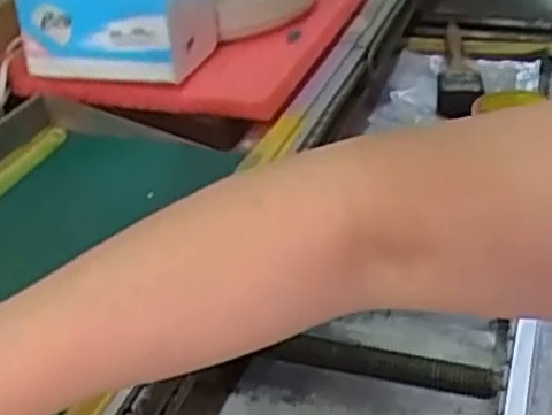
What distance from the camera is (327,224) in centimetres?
30.3

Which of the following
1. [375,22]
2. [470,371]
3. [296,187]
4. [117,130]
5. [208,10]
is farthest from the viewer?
[375,22]

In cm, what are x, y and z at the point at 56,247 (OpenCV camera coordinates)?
(-15.5, 2.8, 56.2)

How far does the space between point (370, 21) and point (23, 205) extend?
1.217ft

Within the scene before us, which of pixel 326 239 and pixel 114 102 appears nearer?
pixel 326 239

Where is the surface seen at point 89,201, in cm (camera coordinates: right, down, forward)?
(-13.5, -0.4, 57.5)

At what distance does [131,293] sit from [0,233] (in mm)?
270

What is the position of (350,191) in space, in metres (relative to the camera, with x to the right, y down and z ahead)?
(0.029, -0.006, 0.305)

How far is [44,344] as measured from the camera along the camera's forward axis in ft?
1.04

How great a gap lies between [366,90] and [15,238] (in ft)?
1.12

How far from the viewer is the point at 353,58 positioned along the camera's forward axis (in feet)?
2.28

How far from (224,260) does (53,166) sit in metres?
0.33

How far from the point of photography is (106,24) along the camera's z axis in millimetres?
601

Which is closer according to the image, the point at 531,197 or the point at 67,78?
the point at 531,197

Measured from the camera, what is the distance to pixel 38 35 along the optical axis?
622mm

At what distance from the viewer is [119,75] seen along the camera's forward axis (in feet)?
2.00

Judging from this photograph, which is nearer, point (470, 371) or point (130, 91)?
point (470, 371)

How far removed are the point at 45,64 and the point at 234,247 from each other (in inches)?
14.93

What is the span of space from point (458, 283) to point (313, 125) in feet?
1.10

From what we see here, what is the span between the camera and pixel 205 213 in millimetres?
324

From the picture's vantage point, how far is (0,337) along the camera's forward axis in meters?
0.32

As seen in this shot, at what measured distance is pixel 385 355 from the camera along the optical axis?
504 millimetres

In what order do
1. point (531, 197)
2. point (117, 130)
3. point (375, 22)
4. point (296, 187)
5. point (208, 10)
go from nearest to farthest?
point (531, 197)
point (296, 187)
point (117, 130)
point (208, 10)
point (375, 22)
